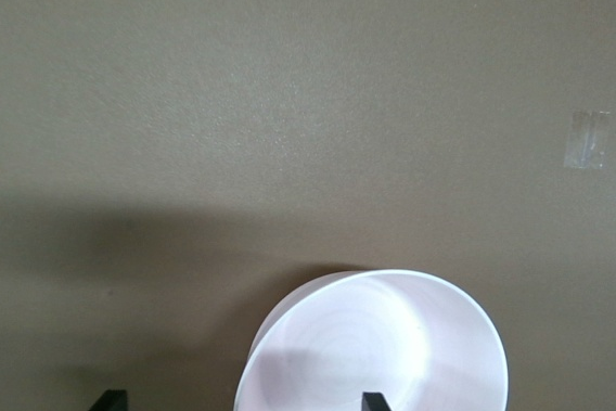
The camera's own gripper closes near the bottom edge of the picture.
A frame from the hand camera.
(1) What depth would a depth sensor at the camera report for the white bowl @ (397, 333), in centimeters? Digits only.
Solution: 20.8
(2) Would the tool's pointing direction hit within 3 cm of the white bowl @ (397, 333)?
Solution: No
